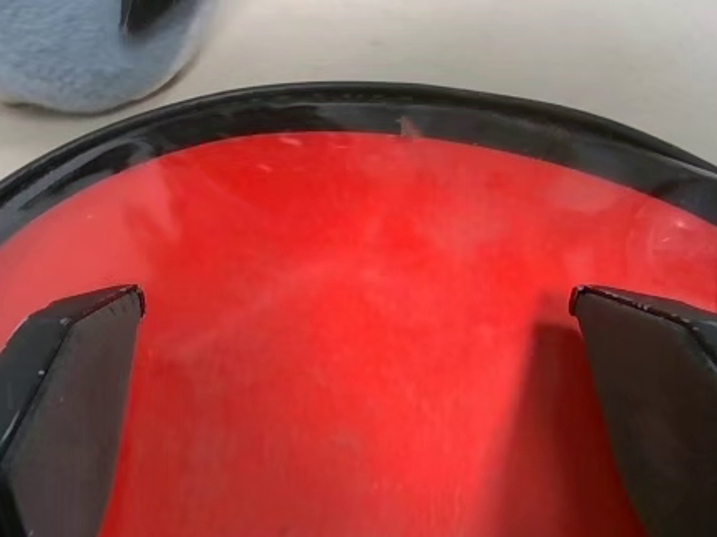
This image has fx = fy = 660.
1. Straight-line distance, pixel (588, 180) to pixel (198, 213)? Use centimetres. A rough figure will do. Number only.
8
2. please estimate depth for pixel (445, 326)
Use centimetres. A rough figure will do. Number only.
11
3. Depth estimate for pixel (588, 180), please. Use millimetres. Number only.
131
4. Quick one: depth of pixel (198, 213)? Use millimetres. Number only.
127
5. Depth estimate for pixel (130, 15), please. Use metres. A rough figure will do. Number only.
0.15
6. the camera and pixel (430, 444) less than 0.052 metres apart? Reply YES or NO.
NO
